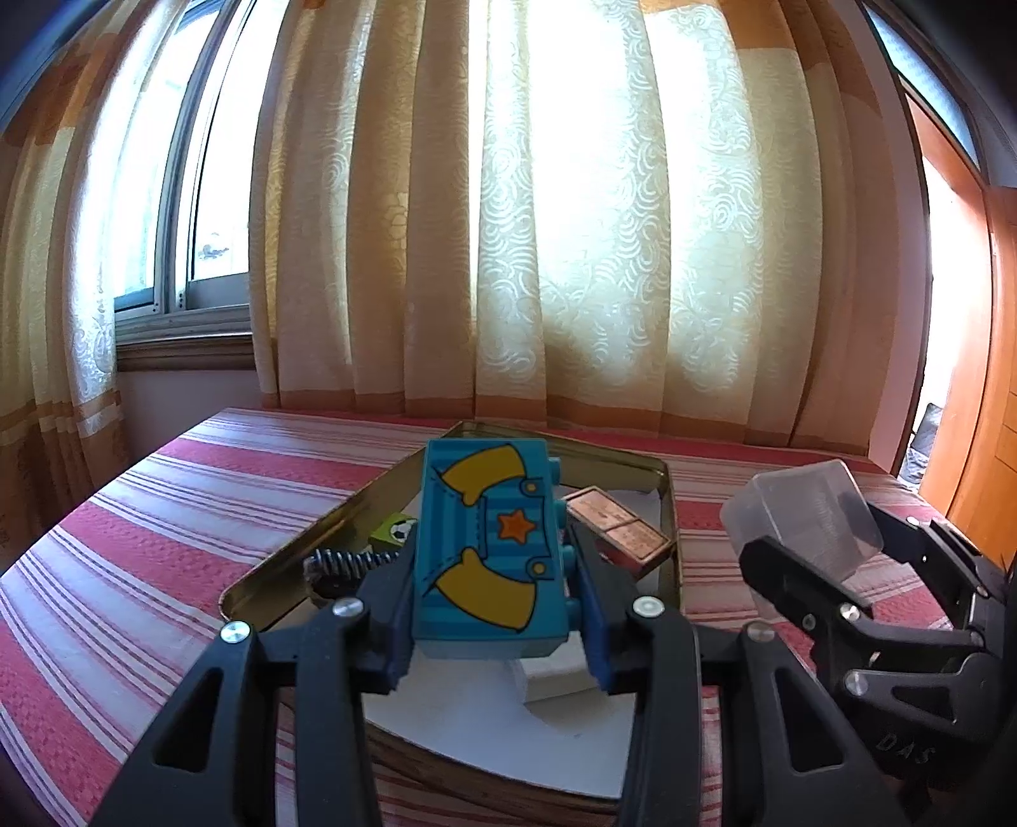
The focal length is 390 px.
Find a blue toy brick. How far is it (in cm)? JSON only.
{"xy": [489, 595], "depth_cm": 8.8}
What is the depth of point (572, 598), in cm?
9.0
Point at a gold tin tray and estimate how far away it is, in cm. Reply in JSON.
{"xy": [270, 590], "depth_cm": 16.2}
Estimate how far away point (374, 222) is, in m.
0.40
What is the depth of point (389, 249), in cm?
41.7
